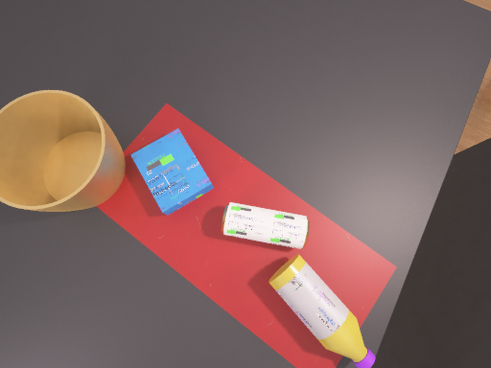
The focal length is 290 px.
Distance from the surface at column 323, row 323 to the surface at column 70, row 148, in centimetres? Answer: 50.8
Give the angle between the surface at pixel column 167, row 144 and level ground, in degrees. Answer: 0
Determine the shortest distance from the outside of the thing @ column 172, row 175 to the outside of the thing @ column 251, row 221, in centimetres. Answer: 4.1
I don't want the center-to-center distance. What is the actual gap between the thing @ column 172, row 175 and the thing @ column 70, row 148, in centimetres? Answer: 1.4
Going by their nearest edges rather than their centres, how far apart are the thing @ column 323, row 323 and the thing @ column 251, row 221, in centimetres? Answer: 0.9
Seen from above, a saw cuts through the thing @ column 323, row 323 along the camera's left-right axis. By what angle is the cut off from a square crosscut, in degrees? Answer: 42
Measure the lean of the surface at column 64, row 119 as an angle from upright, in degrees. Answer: 10
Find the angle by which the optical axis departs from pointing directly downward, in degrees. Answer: 13
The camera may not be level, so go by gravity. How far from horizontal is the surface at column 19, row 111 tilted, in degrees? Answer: 87
